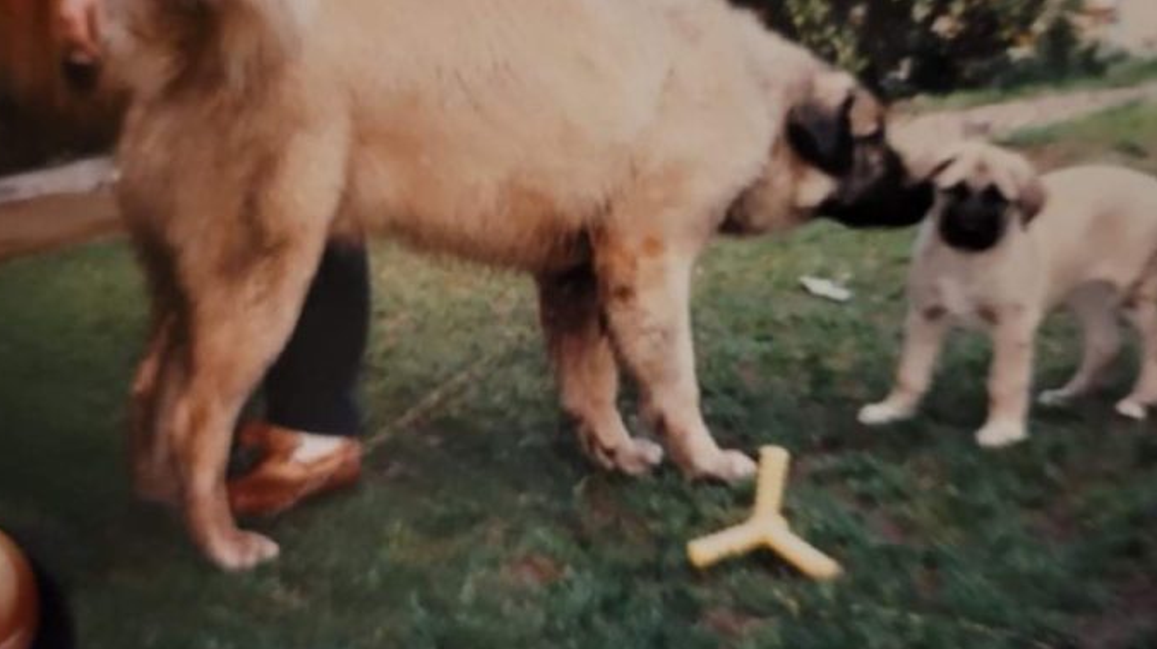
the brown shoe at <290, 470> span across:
0.10 meters
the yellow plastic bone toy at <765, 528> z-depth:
2.76 meters
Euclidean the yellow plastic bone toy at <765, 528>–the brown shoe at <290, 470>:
0.63 meters
